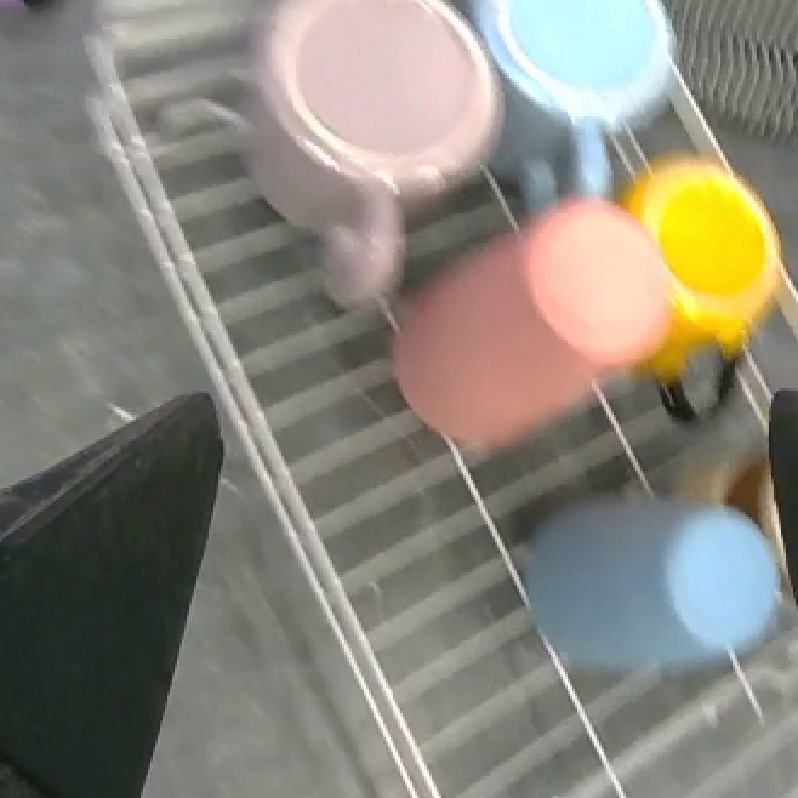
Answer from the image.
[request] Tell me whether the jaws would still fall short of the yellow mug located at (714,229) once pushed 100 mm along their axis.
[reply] Yep
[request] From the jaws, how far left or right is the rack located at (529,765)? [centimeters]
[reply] 1.5 cm right.
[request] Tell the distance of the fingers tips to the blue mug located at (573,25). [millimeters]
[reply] Something like 318 mm.
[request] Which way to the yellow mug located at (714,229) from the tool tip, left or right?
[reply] The answer is right.
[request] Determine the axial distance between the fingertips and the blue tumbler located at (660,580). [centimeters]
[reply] 6.0 cm from the fingertips.
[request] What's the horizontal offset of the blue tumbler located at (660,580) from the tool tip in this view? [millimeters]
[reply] Roughly 61 mm right.
